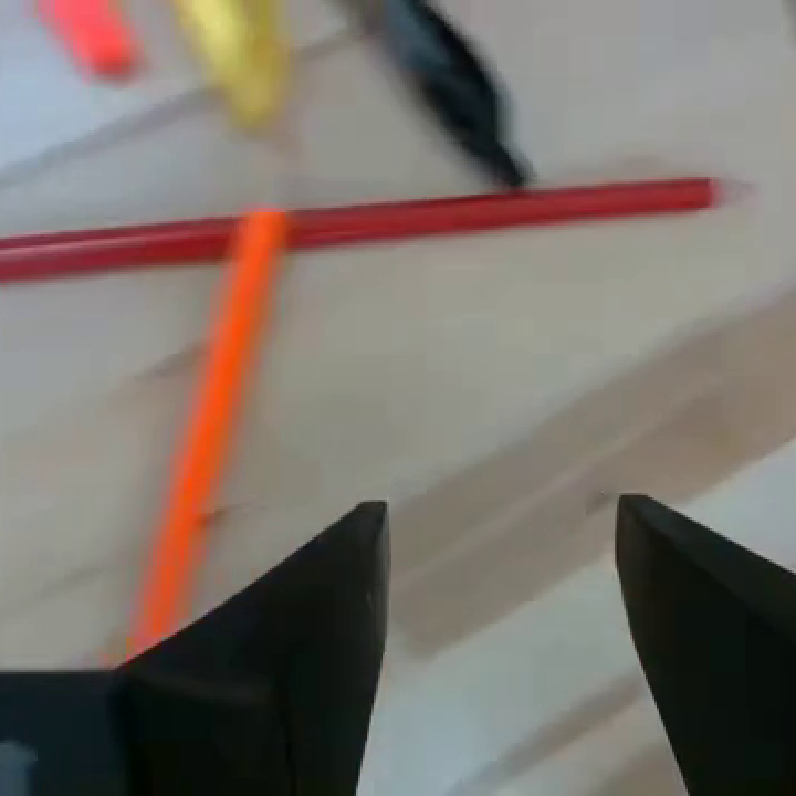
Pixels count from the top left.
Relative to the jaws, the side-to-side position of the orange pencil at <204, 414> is 6 centimeters to the left.
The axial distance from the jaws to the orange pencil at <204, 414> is 4 centimeters.
